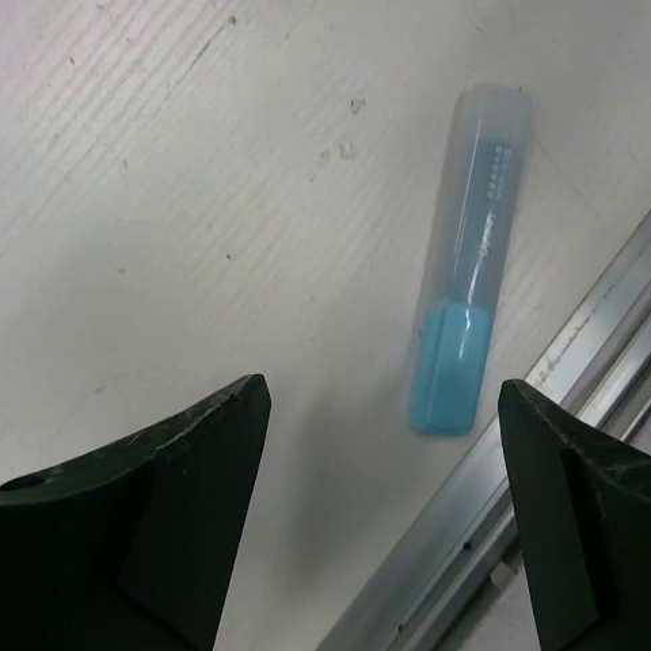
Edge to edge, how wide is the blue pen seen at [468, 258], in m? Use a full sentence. The real width of the blue pen seen at [468, 258] is roughly 0.027 m.
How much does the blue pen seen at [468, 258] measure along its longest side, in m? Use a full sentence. Measured along its longest side, the blue pen seen at [468, 258] is about 0.122 m.
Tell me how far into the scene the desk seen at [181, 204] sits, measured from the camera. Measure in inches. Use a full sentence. Seen from the camera, the desk seen at [181, 204] lies at a depth of 6.9 in.
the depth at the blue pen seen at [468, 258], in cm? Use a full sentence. From the lens, the blue pen seen at [468, 258] is about 17.8 cm away.
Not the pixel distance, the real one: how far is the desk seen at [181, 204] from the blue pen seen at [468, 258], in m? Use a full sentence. Going straight from the desk seen at [181, 204] to the blue pen seen at [468, 258] covers 0.097 m.
